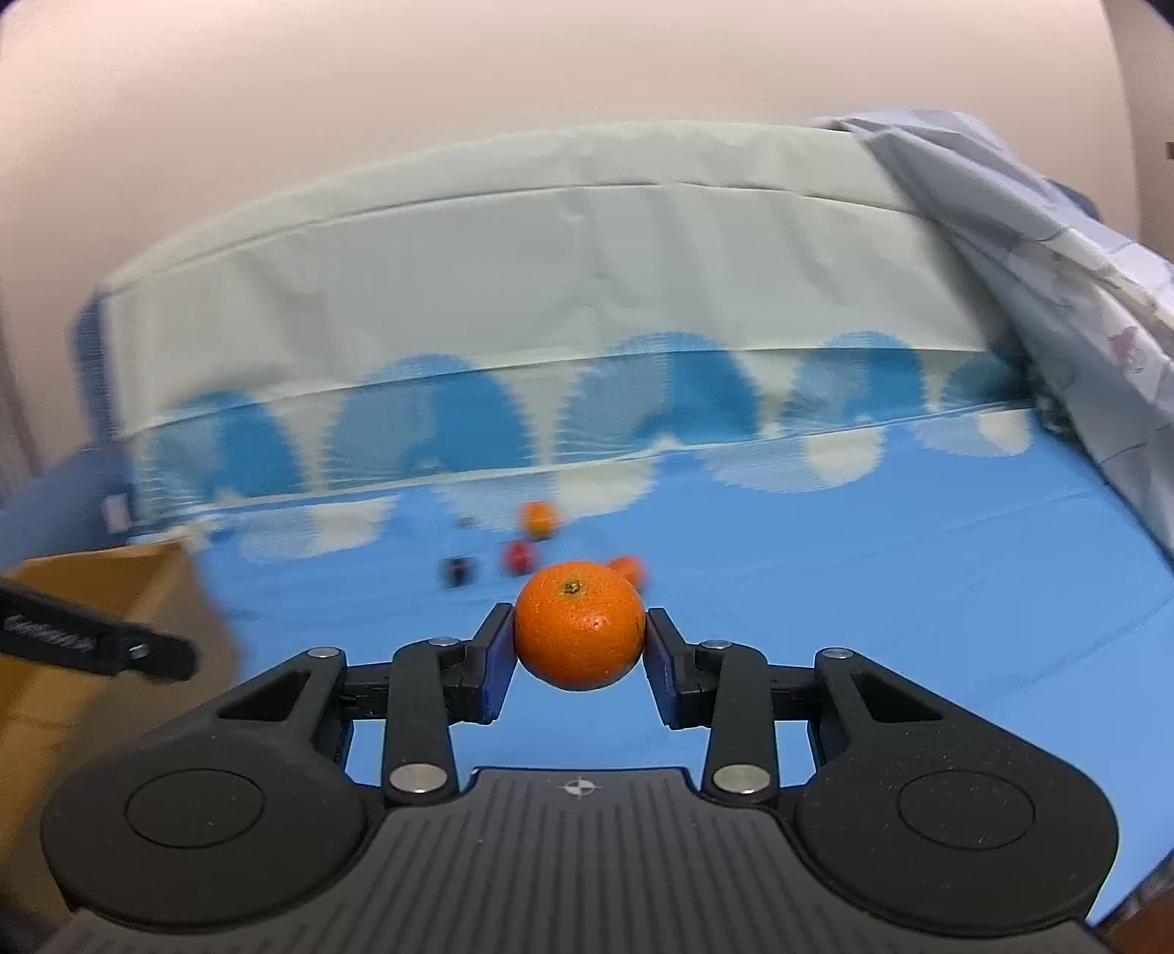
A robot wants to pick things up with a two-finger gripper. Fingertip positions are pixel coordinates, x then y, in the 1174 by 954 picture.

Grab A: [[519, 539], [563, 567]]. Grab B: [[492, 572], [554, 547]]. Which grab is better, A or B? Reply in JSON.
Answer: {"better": "B", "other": "slips"}

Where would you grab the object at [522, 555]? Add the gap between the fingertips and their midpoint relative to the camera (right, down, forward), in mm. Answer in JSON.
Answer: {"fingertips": [[503, 547], [542, 578]], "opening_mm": 69, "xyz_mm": [-56, 66, 508]}

